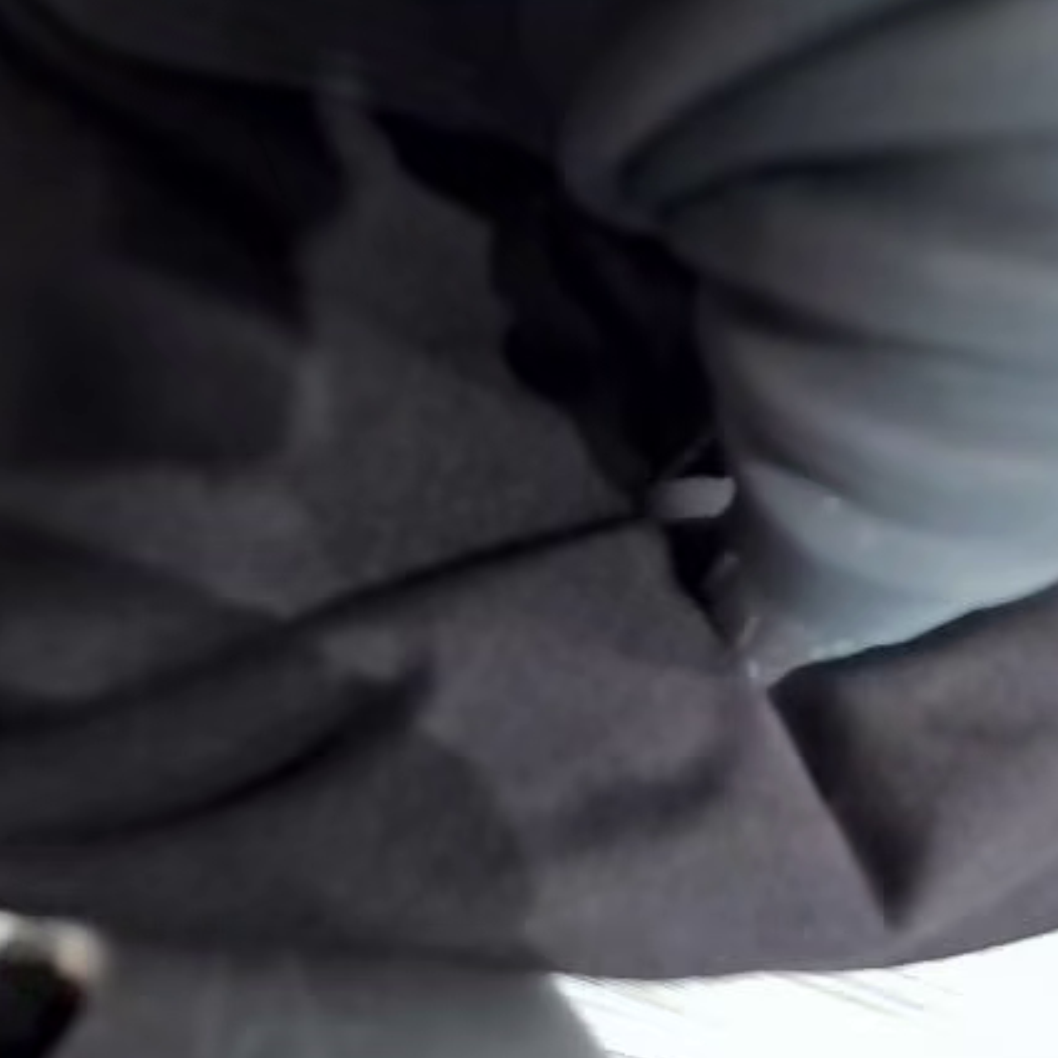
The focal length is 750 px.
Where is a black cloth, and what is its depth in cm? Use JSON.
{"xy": [220, 613], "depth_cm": 9.7}
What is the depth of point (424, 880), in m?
0.096
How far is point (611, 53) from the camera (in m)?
0.065
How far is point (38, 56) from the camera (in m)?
0.101
